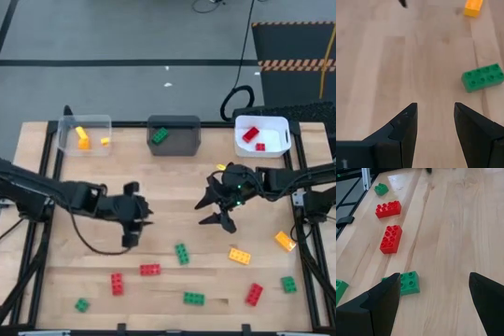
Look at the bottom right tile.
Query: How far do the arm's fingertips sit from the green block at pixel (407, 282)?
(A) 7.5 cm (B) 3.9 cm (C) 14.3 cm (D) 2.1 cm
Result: C
